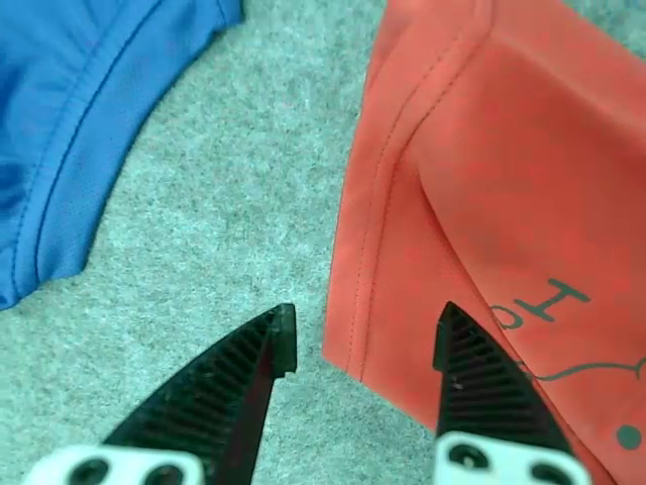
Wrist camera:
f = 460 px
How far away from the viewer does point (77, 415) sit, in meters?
Point (77, 415) has a depth from the camera of 0.205 m.

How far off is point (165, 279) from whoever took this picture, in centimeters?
Point (165, 279) has a depth from the camera of 17.8 cm.

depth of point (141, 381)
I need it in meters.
The estimated depth of point (141, 381) from the camera is 0.197 m.

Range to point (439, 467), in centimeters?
Relative to the camera, point (439, 467) sits at a depth of 7.2 cm.

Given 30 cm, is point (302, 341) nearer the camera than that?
Yes.

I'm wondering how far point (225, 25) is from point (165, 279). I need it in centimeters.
The actual distance between point (165, 279) and point (225, 25) is close to 9.4 cm.

